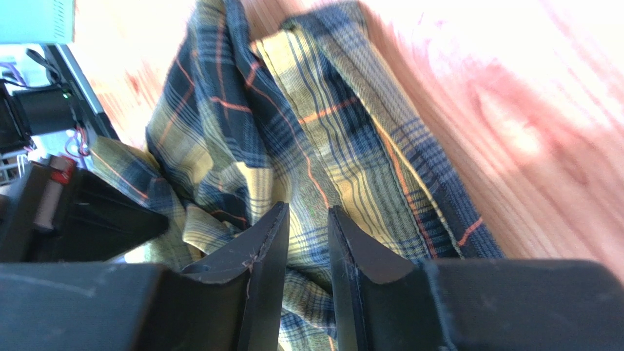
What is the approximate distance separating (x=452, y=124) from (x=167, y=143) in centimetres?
21.7

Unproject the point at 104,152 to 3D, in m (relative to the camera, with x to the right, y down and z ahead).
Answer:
(-0.163, -0.018, 0.250)

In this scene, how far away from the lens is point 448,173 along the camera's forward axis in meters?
0.119

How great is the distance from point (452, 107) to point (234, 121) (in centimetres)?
10.5

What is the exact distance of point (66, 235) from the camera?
17.6cm

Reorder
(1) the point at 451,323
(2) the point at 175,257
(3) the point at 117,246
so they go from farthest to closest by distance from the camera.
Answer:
(2) the point at 175,257
(3) the point at 117,246
(1) the point at 451,323

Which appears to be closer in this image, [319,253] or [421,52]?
[421,52]

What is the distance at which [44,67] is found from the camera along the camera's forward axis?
465mm

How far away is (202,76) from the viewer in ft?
0.568

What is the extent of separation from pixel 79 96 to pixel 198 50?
373mm

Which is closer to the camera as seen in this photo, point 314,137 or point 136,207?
point 314,137

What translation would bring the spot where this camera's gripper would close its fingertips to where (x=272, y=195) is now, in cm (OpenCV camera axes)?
(-2.0, -0.5, 3.1)

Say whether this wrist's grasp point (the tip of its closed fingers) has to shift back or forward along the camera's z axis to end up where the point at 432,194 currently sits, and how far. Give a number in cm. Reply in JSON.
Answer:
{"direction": "back", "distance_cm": 3.0}

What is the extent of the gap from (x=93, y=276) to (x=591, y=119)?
5.22 inches

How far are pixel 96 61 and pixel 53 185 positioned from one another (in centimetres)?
26.4

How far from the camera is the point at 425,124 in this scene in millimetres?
133

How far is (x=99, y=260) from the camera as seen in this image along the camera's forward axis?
194 mm

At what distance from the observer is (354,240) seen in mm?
97

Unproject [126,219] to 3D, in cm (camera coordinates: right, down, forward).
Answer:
(-12.7, 3.2, 21.9)

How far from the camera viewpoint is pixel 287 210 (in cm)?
14.2

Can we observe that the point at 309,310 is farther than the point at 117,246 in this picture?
No

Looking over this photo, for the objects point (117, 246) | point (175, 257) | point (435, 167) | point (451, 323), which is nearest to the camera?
point (451, 323)

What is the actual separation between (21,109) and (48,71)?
0.091 m

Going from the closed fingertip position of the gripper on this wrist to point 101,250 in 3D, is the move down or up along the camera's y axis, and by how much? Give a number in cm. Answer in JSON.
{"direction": "down", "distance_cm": 3.1}

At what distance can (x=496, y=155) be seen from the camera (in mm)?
119

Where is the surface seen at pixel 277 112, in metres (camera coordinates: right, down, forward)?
(-0.016, -0.032, 0.164)

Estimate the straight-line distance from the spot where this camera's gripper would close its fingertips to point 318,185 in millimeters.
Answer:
19
